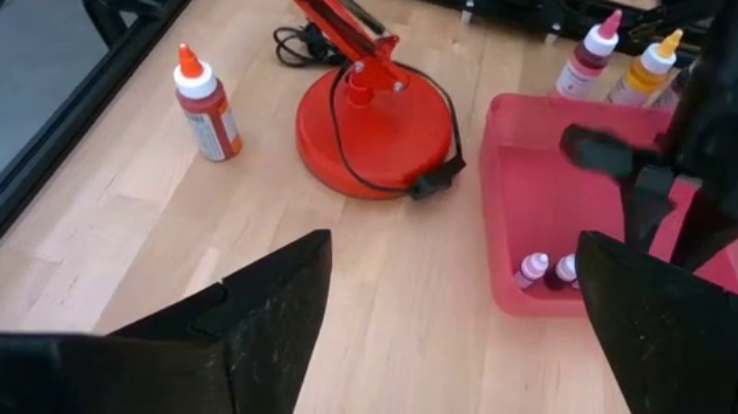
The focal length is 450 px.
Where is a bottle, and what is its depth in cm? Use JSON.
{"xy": [202, 95], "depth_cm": 32.9}
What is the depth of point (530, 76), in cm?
50.9
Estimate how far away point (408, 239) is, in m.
0.38
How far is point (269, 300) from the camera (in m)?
0.07
